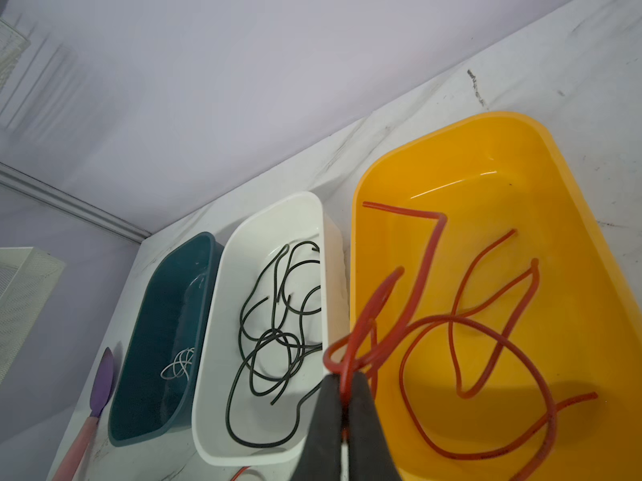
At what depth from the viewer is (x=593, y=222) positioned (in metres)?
0.144

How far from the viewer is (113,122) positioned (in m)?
0.503

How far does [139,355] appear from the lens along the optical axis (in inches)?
16.39

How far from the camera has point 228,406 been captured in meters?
0.291

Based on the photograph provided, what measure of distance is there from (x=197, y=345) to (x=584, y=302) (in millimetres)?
355

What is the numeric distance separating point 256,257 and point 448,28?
38.9cm

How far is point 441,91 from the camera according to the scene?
34.4 cm

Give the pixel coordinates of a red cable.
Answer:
[403,211]

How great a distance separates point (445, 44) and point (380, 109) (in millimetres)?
115

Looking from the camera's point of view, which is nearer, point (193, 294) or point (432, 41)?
point (432, 41)

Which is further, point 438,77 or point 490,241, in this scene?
point 438,77

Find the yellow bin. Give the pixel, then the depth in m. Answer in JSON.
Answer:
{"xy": [586, 217], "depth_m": 0.147}

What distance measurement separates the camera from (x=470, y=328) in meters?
0.215

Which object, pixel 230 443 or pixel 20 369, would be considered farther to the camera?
pixel 20 369

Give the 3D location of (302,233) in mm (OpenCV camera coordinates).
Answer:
(-24, -10, 373)

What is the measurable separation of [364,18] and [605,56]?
0.263 m

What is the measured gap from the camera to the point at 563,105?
24.2cm

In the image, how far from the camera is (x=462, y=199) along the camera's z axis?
0.858 ft

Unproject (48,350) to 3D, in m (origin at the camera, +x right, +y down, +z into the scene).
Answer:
(-0.557, 0.211, 0.612)
